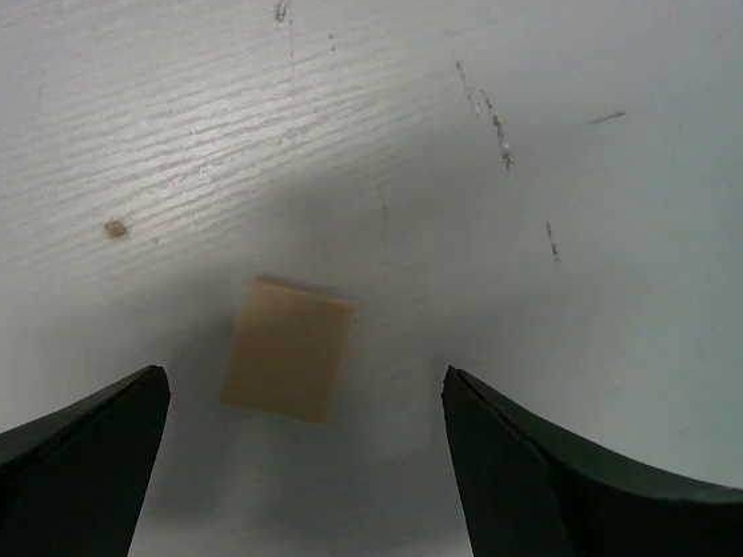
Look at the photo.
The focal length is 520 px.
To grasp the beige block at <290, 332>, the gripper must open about 29 mm.
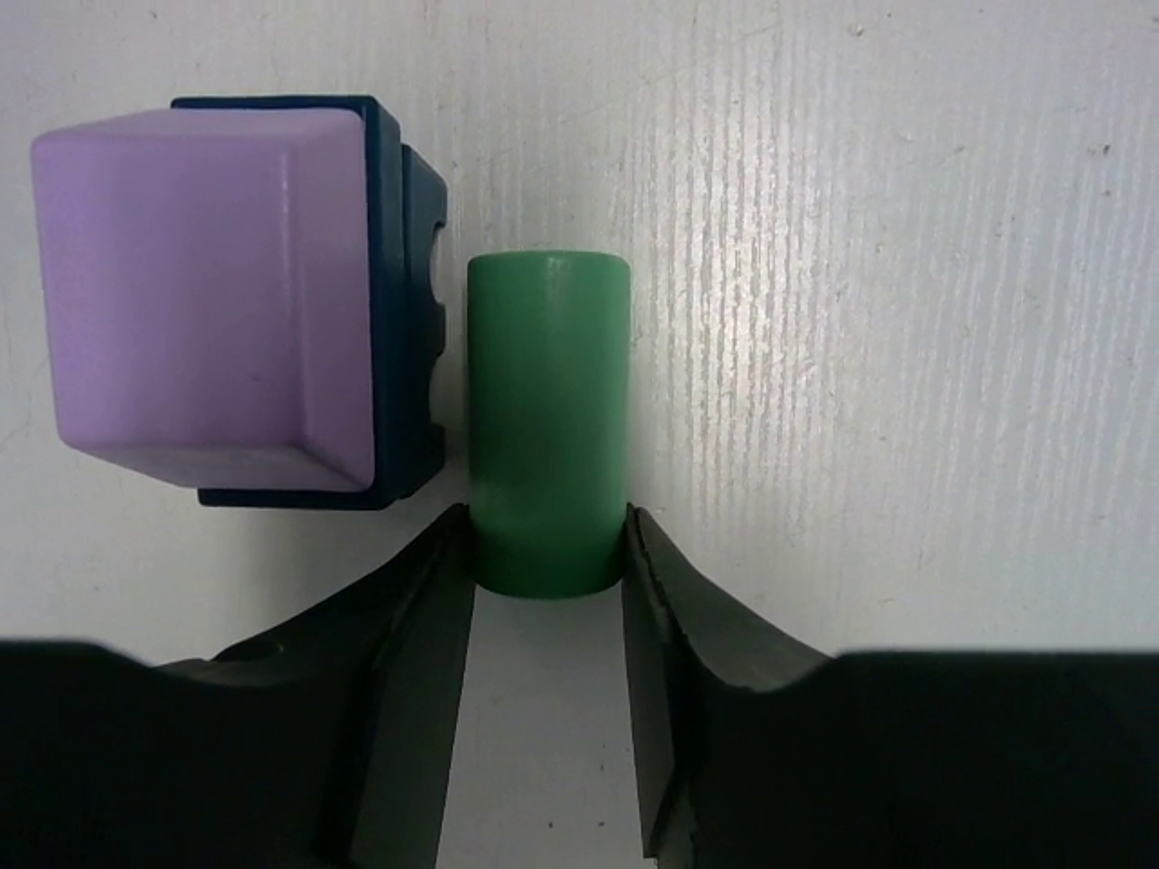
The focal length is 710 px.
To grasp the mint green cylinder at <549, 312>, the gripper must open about 28 mm.
